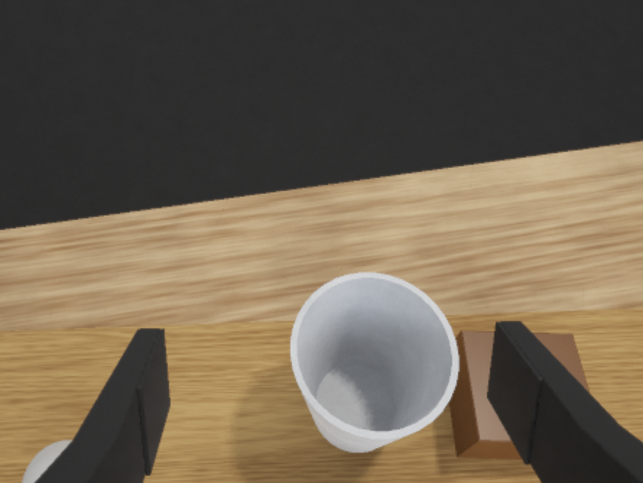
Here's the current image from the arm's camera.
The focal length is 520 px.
When point (150,300) and point (409,398) are compared by distance to the camera, the closer is point (409,398).
The cup @ (373,360) appears at a camera distance of 34.0 centimeters.
The Euclidean distance from point (348,300) to point (111,164) measures 124.8 centimeters.
Taking depth into account, the cup @ (373,360) and point (279,239) are 11.6 centimeters apart.
